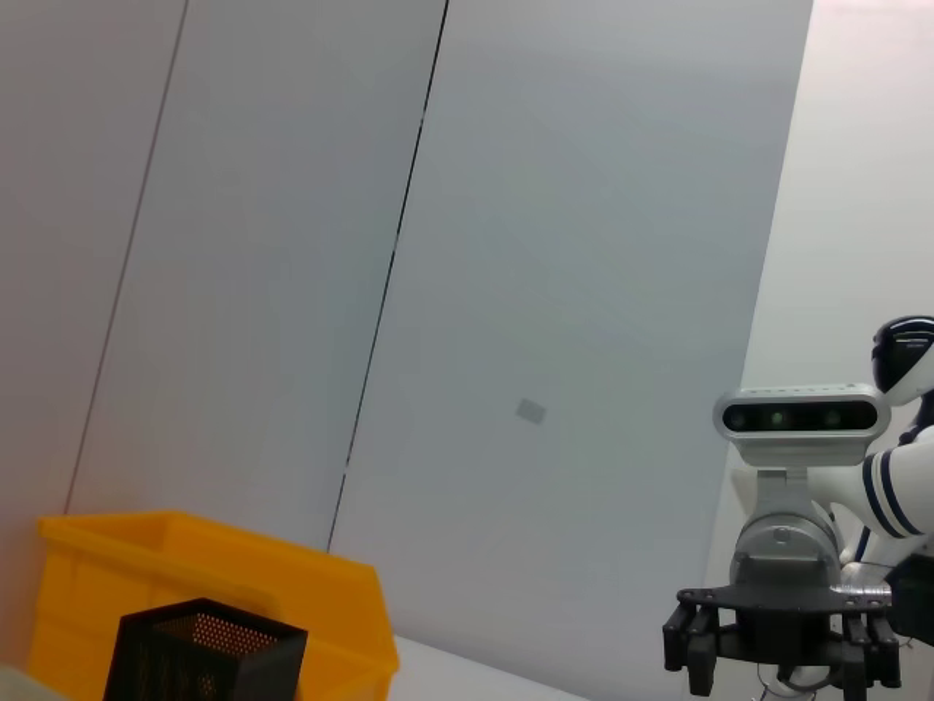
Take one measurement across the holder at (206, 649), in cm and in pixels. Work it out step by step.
True size ≈ 9.5 cm
Edge pixels: (114, 649), (304, 649)
Apparent size = 304 − 114 = 190 px
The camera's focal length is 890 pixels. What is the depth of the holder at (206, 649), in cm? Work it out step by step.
Depth = focal length × true size ÷ apparent size = 890 × 9.5 ÷ 190 = 44.5 cm
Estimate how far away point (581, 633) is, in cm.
90.0
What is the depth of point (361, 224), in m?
0.93
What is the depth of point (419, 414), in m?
0.97
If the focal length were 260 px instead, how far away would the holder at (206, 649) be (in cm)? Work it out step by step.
Depth = focal length × true size ÷ apparent size = 260 × 9.5 ÷ 190 = 13.0 cm
